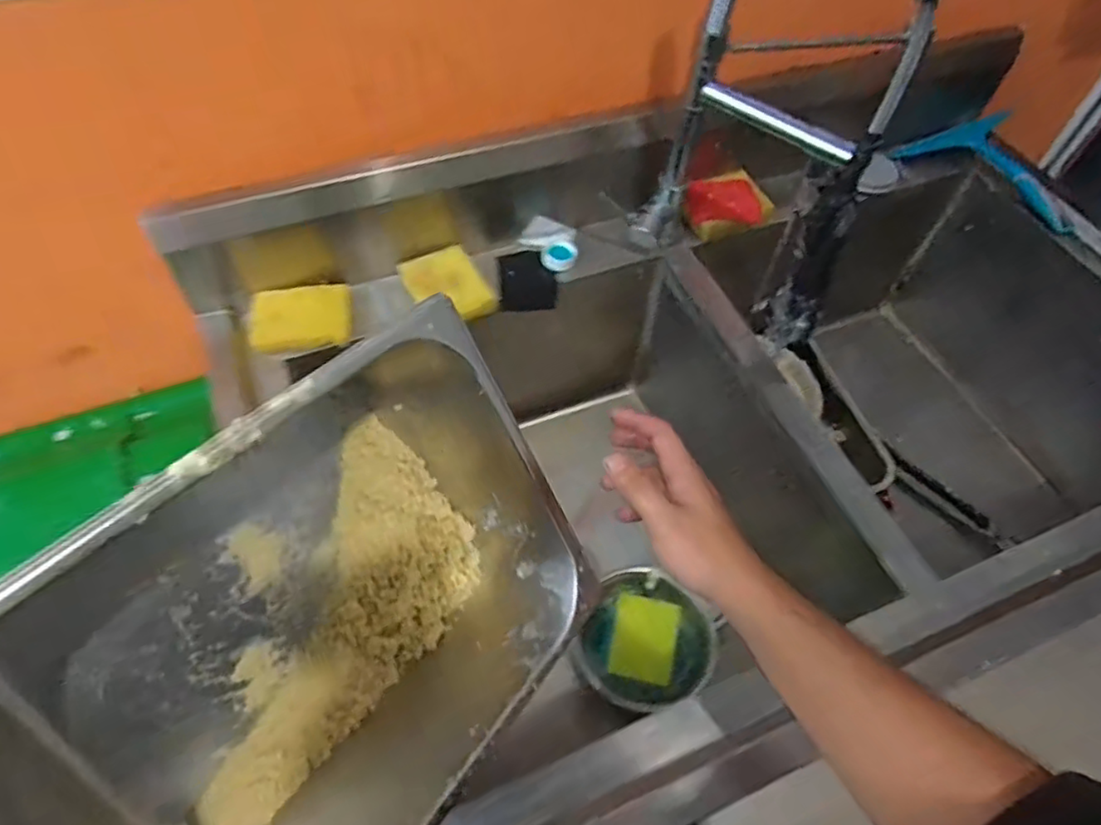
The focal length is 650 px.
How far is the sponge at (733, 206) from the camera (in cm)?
91.6
